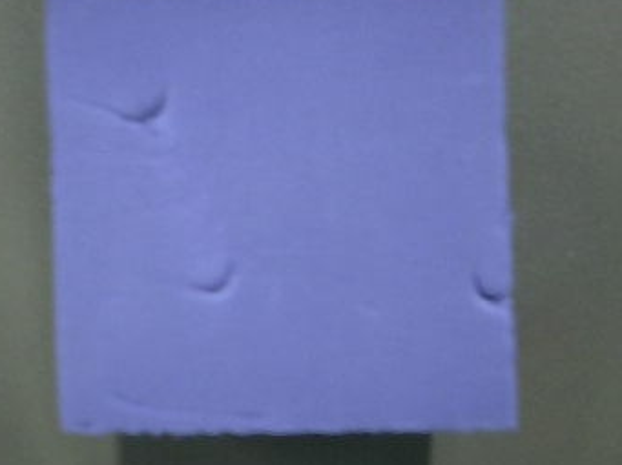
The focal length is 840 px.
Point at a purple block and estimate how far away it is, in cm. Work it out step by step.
Location: (281, 205)
Edge pixels: (53, 215), (507, 201)
Apparent span = sqrt((507 - 53)^2 + (215 - 201)^2) = 454 px
Actual span ≈ 6.0 cm
Depth = focal length * actual span / apparent span = 840 * 6.0 / 454 = 11.1 cm
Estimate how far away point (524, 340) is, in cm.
16.9
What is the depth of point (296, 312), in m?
0.111
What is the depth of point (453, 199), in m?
0.110
